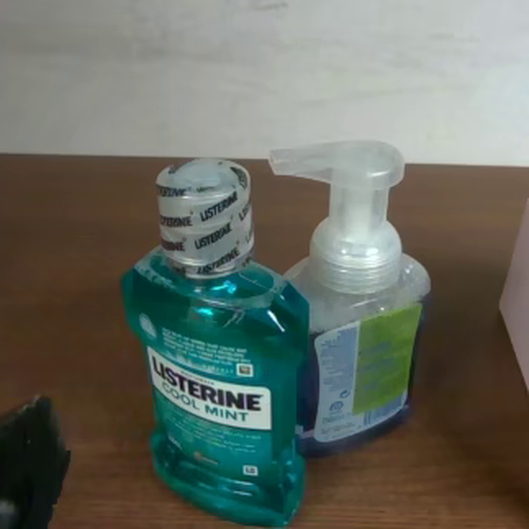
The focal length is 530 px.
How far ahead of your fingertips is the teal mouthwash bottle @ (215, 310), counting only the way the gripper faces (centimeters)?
8.5
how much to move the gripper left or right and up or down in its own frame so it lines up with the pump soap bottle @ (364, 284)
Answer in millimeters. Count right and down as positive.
(18, 48)
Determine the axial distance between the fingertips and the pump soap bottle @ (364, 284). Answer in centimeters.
12.7
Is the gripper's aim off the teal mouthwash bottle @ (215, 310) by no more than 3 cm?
Nope
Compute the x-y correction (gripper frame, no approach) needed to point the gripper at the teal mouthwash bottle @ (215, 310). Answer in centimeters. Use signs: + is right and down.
(-3.7, 3.3)
